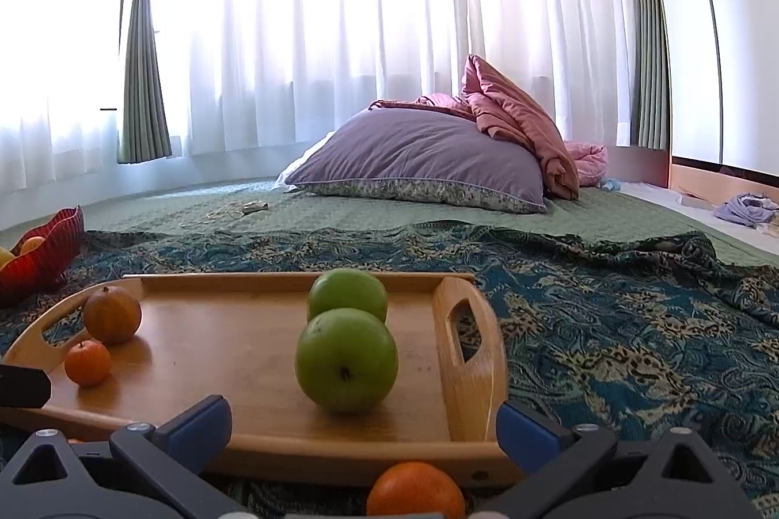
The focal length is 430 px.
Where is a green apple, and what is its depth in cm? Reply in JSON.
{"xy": [346, 365], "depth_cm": 21.0}
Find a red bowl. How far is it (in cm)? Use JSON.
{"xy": [35, 271], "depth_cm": 42.6}
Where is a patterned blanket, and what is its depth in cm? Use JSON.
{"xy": [643, 338], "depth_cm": 30.7}
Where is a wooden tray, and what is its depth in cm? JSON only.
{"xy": [215, 333], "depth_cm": 33.3}
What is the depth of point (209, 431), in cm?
10.9
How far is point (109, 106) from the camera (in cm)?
150.0
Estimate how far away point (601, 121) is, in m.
1.468
